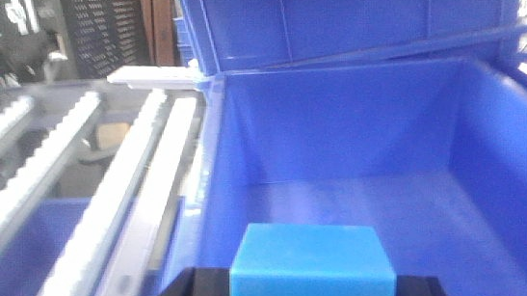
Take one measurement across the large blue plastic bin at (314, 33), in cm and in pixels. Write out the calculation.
Physical size ≈ 43.9 cm
Opposite edges: (191, 33), (519, 33)
Apparent size = 519 − 191 = 328 px
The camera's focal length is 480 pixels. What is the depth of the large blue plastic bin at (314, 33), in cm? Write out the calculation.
Distance from the camera = focal length × physical size ÷ apparent size = 480 × 43.9 ÷ 328 = 64.2 cm
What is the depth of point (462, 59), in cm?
62.1
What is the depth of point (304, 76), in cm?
61.0
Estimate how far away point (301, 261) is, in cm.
10.4
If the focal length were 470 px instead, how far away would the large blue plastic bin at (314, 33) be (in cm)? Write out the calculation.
Distance from the camera = focal length × physical size ÷ apparent size = 470 × 43.9 ÷ 328 = 62.9 cm
